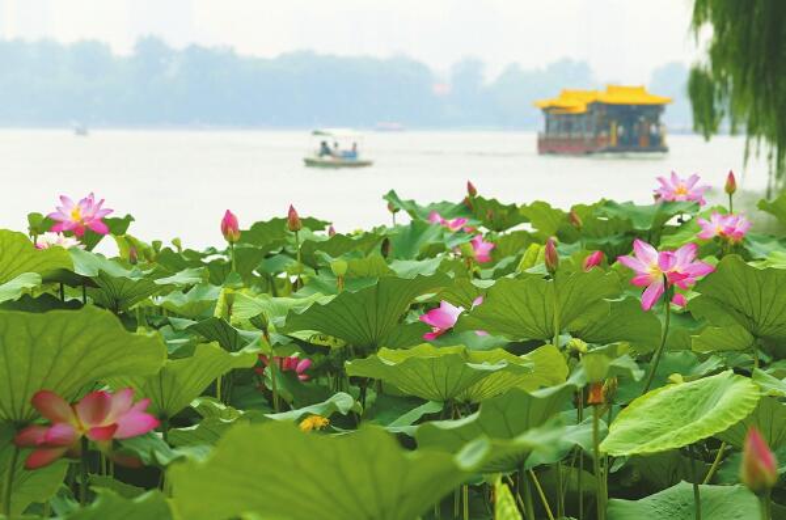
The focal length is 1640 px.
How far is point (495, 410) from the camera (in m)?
2.733
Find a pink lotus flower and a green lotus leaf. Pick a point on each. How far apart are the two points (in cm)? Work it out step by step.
Pink lotus flower: at (83, 423), depth ≈ 263.6 cm
Green lotus leaf: at (443, 371), depth ≈ 303.7 cm
Gap in the image plane ≈ 59.2 cm
Depth gap = 303.7 − 263.6 = 40.1 cm
Straight-line distance = √(gap in the image plane² + depth gap²) = √(59.2² + 40.1²) = 71.5 cm
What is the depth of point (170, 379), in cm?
301.7
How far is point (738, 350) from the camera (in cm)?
364.0
